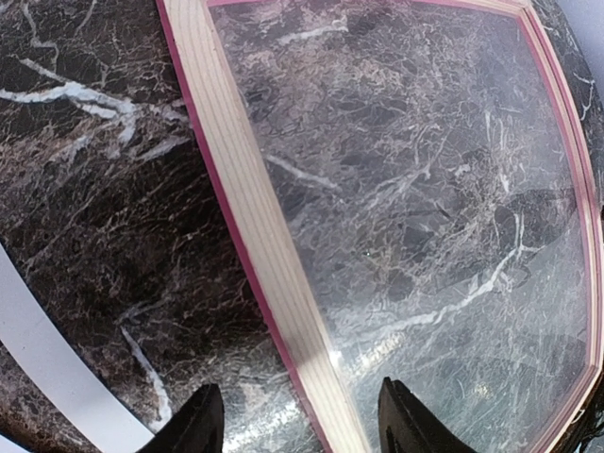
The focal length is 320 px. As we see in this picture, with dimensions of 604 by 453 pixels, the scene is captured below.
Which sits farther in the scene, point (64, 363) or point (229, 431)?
point (229, 431)

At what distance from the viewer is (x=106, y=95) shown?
0.353 feet

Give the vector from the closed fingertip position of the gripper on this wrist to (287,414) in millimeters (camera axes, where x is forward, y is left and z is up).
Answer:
(37, 5, -30)

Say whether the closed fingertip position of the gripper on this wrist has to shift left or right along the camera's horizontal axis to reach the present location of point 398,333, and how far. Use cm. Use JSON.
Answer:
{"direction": "right", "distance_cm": 5.0}

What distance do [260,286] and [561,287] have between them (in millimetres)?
271

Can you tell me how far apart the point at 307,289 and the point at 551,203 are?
0.231m

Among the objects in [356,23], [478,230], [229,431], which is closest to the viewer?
[229,431]

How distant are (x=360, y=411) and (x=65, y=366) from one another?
0.446 ft

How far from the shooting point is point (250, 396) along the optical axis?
0.407 feet

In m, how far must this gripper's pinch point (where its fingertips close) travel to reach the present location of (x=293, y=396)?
0.044

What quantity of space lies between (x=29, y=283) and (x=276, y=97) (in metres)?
0.128

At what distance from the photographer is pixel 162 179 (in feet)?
0.380

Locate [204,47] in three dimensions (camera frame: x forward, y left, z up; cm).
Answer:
(11.8, 3.8, 7.6)

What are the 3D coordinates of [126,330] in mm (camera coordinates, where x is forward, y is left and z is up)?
(109, 64, -39)

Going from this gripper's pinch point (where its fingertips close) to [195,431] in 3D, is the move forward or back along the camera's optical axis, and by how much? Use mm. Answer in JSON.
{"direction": "back", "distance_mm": 25}

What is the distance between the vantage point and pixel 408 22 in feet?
0.535

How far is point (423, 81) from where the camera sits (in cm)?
16.3

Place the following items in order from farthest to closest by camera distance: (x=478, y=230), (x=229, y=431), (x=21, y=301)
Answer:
1. (x=478, y=230)
2. (x=229, y=431)
3. (x=21, y=301)

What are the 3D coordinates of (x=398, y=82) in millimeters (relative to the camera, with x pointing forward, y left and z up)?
(156, -56, 78)

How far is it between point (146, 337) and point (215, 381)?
3.3cm

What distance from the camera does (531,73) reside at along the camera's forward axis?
0.711 feet

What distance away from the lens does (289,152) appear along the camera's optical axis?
0.134m

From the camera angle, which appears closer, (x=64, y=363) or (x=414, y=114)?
(x=64, y=363)

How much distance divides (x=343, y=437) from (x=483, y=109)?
0.706 ft

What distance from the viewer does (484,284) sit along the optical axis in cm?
17.5

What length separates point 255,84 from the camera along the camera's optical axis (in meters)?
0.129
